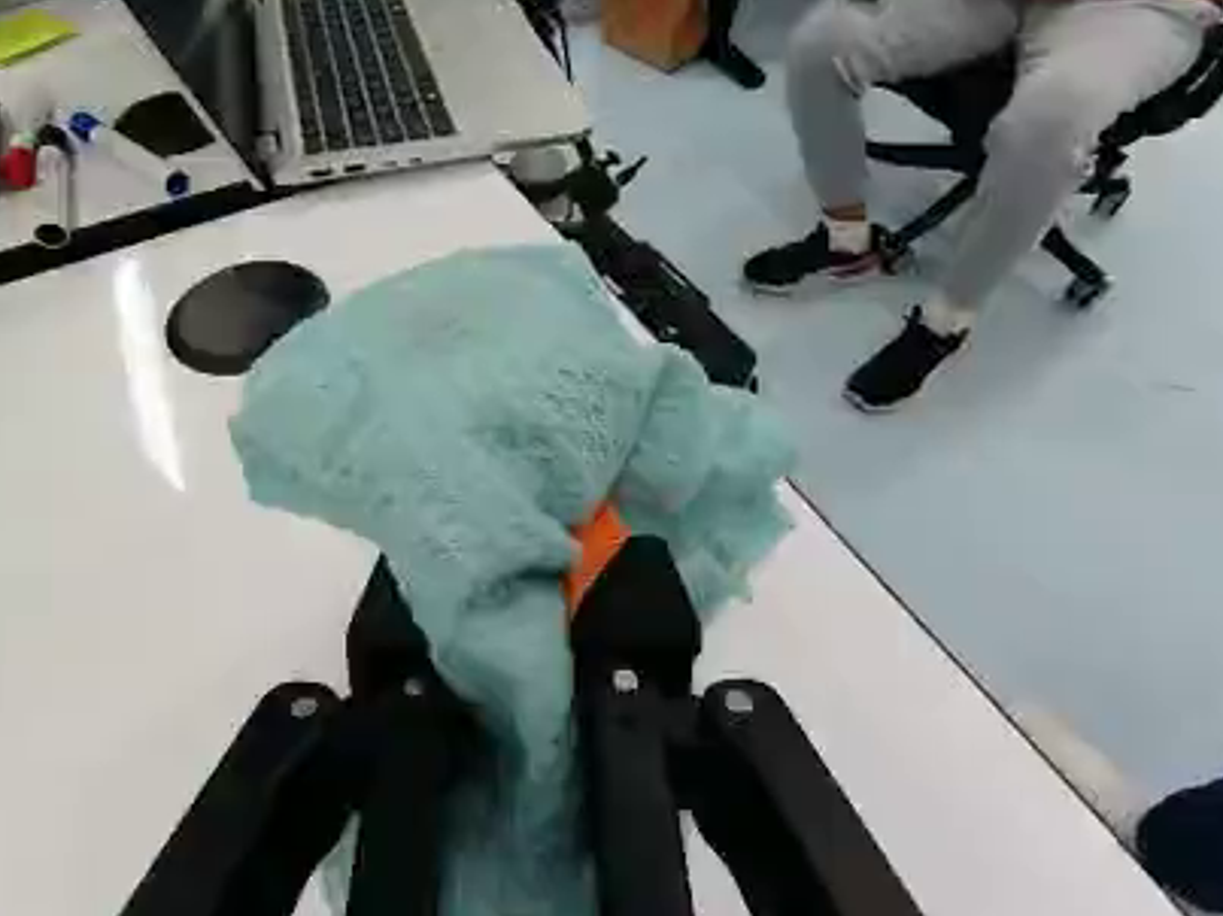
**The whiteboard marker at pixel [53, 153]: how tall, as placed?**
0.021 m

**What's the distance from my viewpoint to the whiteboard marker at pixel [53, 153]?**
0.473 m

